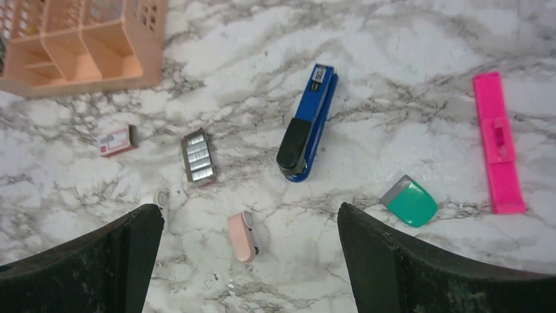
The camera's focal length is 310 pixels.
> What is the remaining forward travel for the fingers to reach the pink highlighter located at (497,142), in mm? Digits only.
151
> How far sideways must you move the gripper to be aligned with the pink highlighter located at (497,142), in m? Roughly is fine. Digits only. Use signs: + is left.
-0.26
